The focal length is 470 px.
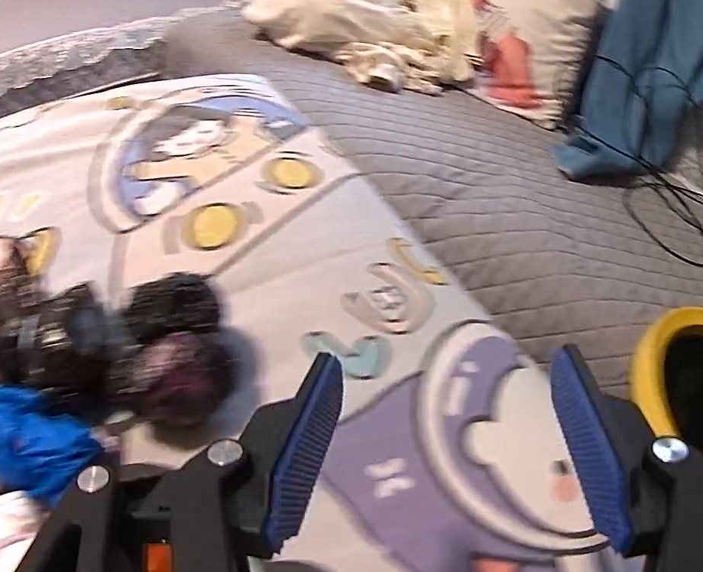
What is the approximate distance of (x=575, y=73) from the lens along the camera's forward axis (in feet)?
2.66

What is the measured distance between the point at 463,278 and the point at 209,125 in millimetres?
359

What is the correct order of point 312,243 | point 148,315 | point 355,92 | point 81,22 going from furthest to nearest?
point 81,22 → point 355,92 → point 312,243 → point 148,315

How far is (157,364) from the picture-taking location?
20.7 cm

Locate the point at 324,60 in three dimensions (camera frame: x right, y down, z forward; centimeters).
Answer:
(-7.3, -47.0, 91.5)

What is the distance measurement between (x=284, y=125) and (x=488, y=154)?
1.328 ft

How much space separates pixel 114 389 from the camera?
206 millimetres

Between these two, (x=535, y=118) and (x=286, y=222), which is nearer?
(x=286, y=222)

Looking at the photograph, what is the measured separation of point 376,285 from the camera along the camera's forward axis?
0.31 metres

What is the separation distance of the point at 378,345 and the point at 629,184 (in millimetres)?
710

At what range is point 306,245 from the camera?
33.0 cm

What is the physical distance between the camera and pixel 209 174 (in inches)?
14.76

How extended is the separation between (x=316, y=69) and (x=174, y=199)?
2.115 feet

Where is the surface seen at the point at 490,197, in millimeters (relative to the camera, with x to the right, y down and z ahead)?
(195, -124, 633)

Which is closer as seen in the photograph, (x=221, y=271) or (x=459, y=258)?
(x=221, y=271)

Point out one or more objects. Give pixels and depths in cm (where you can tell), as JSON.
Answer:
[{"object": "yellow-rimmed bin", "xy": [656, 344], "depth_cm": 31.4}, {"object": "cartoon-print blanket", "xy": [370, 214], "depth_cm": 37.2}, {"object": "black cable", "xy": [698, 206]}, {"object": "grey quilted bed cover", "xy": [523, 214], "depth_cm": 60.6}]

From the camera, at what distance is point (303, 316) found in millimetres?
288

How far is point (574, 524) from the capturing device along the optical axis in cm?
20.3
